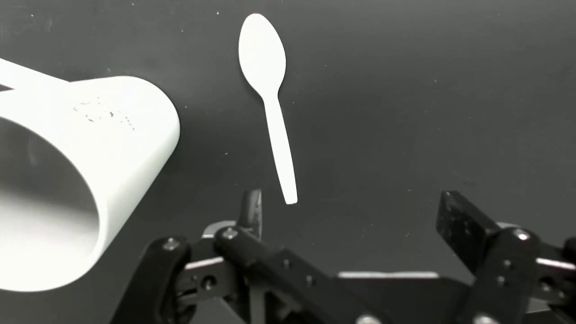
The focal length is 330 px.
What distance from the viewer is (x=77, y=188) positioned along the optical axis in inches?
8.29

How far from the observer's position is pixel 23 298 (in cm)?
31.5

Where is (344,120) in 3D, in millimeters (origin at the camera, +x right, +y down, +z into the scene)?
(42, -33, 253)

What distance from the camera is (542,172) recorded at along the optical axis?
274mm

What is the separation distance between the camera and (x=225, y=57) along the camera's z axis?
0.234m

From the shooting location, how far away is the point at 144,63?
23.4 centimetres

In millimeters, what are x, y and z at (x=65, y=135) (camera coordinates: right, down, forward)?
(-85, -11, 126)

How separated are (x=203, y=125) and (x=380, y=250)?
0.625 feet

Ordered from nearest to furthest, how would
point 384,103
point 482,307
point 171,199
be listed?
point 482,307, point 384,103, point 171,199

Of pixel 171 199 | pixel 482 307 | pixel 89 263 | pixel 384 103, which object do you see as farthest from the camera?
pixel 171 199

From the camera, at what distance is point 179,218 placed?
284 millimetres

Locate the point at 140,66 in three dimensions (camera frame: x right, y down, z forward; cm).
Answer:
(-10.6, -6.9, 23.5)

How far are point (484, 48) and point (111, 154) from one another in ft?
0.812

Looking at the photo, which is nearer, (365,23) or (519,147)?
(365,23)

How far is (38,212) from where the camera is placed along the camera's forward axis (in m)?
0.181

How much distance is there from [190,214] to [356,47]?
189 millimetres

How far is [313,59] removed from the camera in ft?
0.772

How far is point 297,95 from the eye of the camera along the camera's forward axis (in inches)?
9.64

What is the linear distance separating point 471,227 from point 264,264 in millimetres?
89

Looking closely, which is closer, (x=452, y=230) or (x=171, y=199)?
(x=452, y=230)

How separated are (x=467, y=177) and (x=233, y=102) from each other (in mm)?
200

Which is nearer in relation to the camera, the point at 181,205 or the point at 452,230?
the point at 452,230
